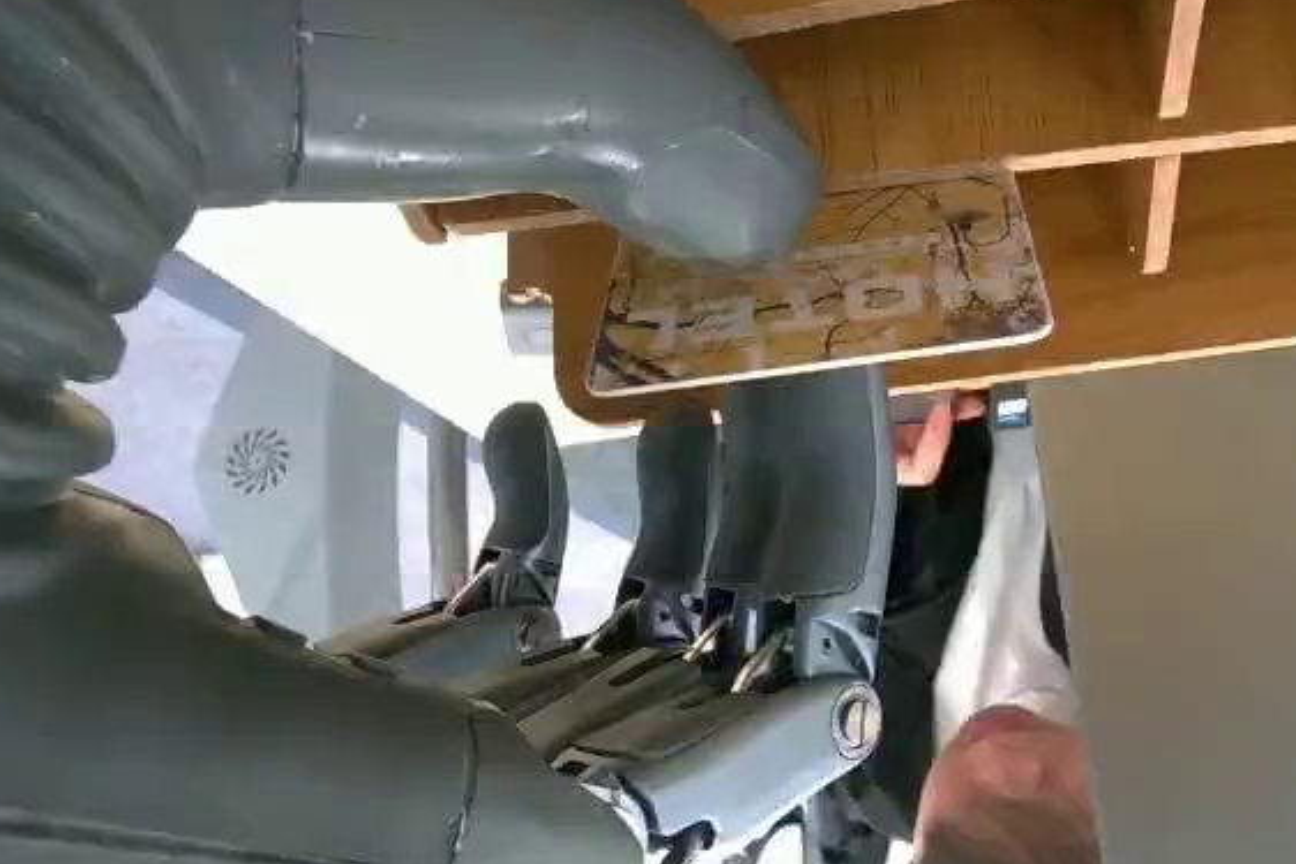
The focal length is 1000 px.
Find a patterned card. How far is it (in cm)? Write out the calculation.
Location: (905, 282)
Opposite edges: (605, 312), (1035, 254)
Span in pixels = sqrt((1035 - 605)^2 + (312 - 254)^2) = 434 px
Actual span: about 5.6 cm
Distance from the camera = focal length * actual span / span in pixels = 1000 * 5.6 / 434 = 12.9 cm
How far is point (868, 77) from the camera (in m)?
0.138
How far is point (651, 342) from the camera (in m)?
0.128
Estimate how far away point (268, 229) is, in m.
0.368
